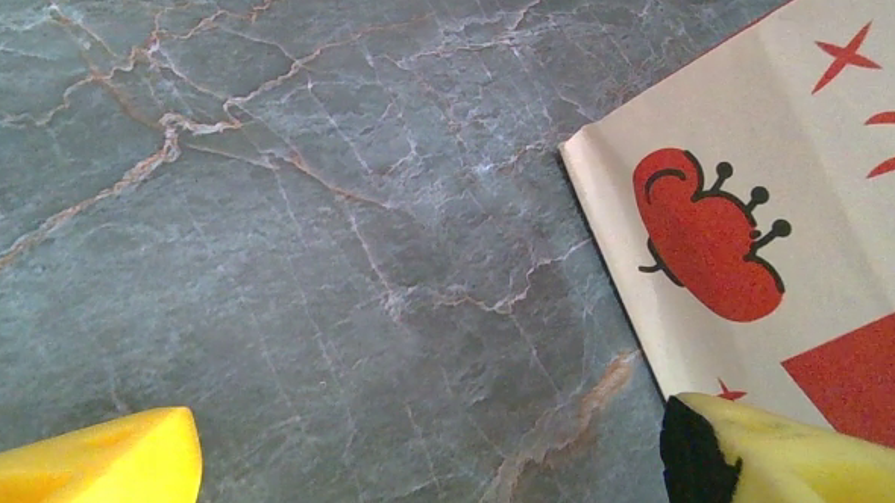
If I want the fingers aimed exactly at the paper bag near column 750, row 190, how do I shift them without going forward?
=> About 5.9 centimeters right and 2.7 centimeters up.
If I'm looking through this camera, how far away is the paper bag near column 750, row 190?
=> 11.1 centimeters.
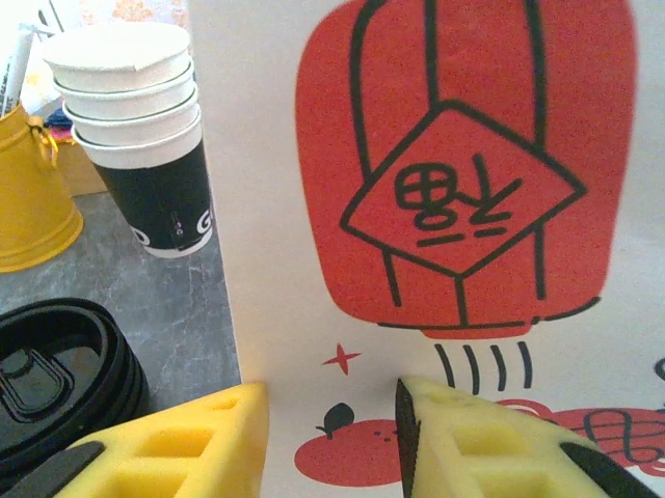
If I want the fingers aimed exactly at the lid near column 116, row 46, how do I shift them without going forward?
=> About 13.2 centimeters left and 7.6 centimeters up.
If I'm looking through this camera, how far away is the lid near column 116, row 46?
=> 24.5 centimeters.
